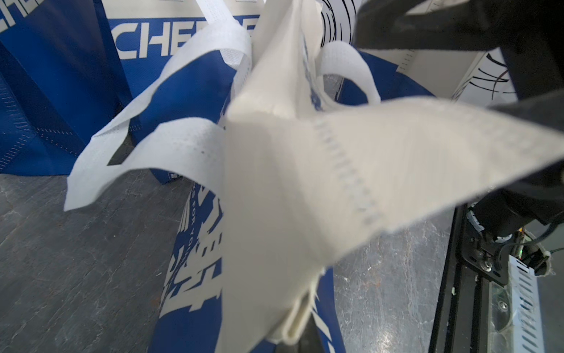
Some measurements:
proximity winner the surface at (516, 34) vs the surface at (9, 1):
the surface at (516, 34)
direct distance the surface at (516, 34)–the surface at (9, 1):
37.0cm
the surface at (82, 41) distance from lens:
30.5cm
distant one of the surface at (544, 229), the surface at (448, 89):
the surface at (544, 229)
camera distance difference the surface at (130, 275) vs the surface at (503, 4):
17.8cm
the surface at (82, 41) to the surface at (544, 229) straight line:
75.2cm
